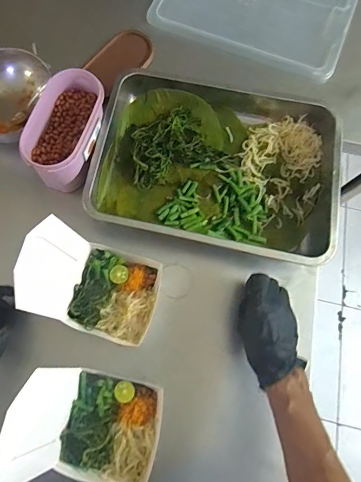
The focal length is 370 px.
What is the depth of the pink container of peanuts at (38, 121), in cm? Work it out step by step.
Edges: (82, 68), (46, 186)
True span: about 20.4 cm
Span in the image = sqrt((82 - 46)^2 + (186 - 68)^2) = 123 px
Distance from the camera = focal length * true span / span in the image = 370 * 20.4 / 123 = 61.4 cm
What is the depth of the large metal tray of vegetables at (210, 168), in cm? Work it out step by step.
Edges: (96, 145), (339, 193)
True span: about 42.7 cm
Span in the image = sqrt((339 - 96)^2 + (193 - 145)^2) = 248 px
Distance from the camera = focal length * true span / span in the image = 370 * 42.7 / 248 = 63.7 cm
